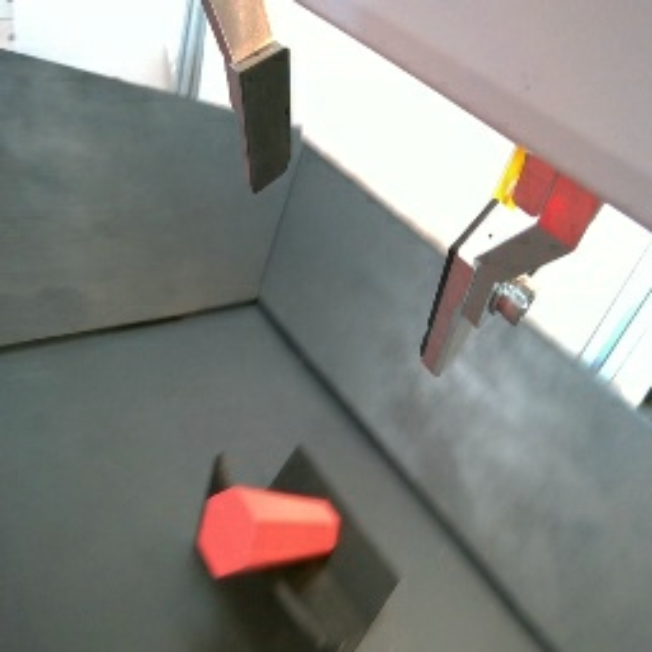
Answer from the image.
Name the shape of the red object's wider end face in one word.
Hexagon
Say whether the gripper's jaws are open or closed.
Open, holding nothing
Quick check: how far is the spot at (403, 457) from the spot at (263, 531) in centimeters? Reply in plain English.
The spot at (403, 457) and the spot at (263, 531) are 26.9cm apart.
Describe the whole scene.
A gripper with two metal fingers hangs over the corner of a dark grey bin with plain, smooth sides. Inside the bin, a red faceted piece that narrows toward one end sits by a dark, flat-sided part. The area beyond the bin is bright and washed out.
For this image, determine the depth of the spot at (263, 531). Measure in centimeters. Reply in plain English.
From the viewpoint of this photo, the spot at (263, 531) is 20.6cm away.
